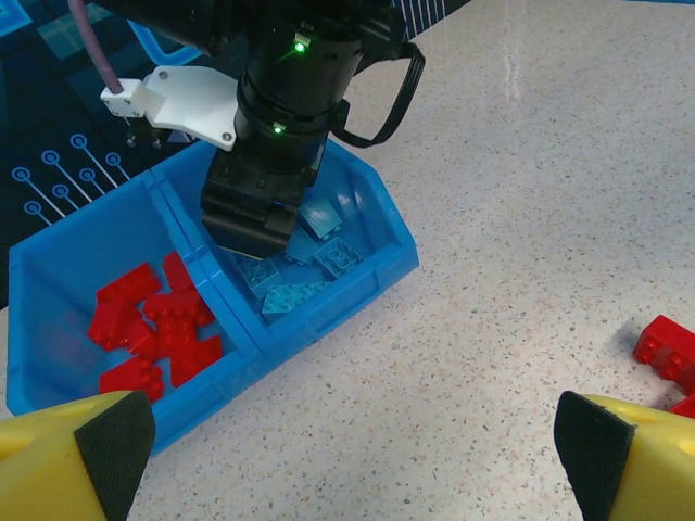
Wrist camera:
Along the viewing direction, how far away is the red lego near (136, 375)? Round it. Don't use digits. Thirty-six centimetres.
Find: distance between gripper tips and the blue tray near (143, 221). Round it. Don't use digits. Forty-three centimetres.
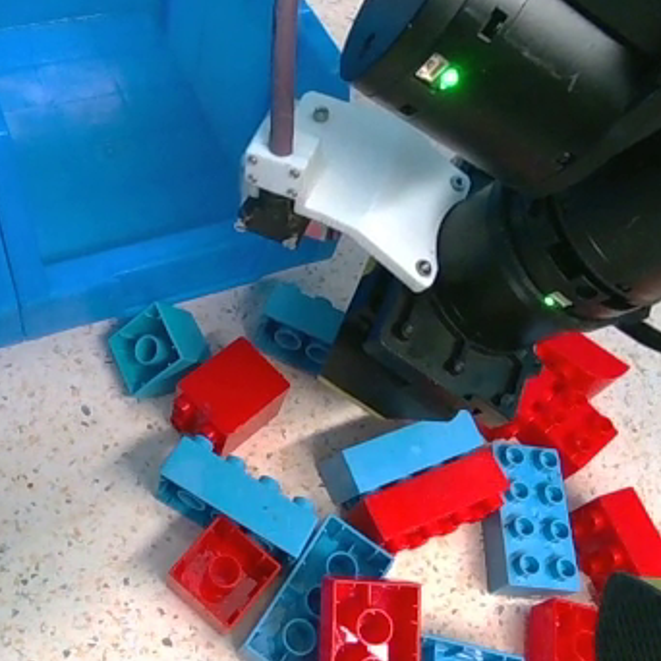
Along the viewing direction, how far away is the red lego near (372, 619)? Round it. Don't use digits. Twenty-six centimetres.
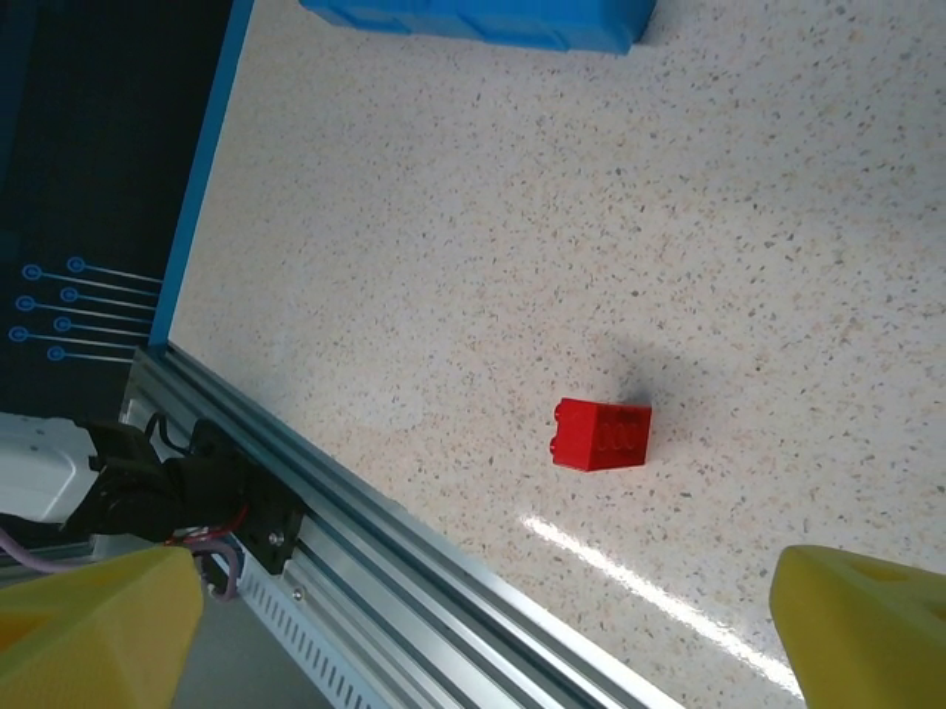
Along the viewing direction, how far away is the lego near (599, 436)? Round it. Don't use digits. Twenty-seven centimetres.
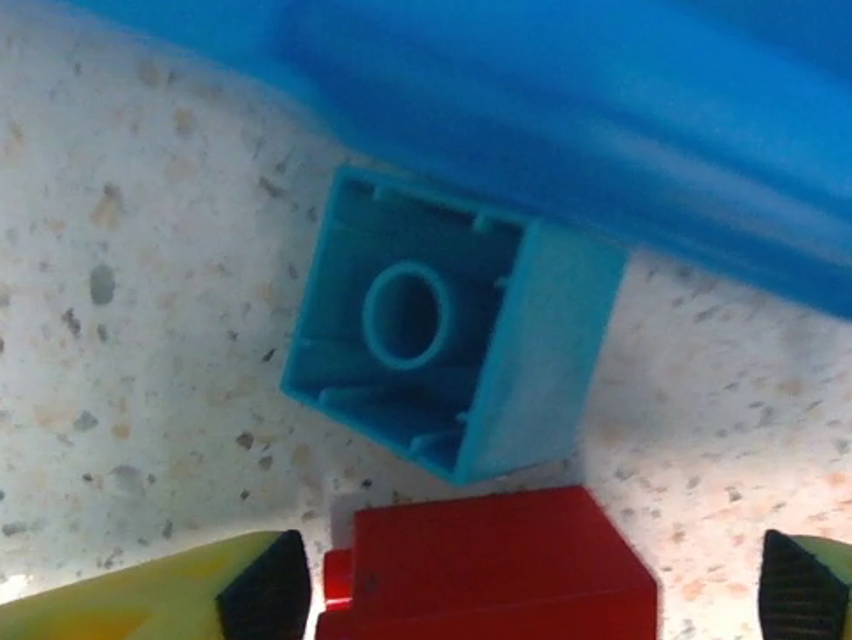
Along the viewing direction, how far away is the red lego near (495, 616)? Round it. Don't use digits. Eight centimetres.
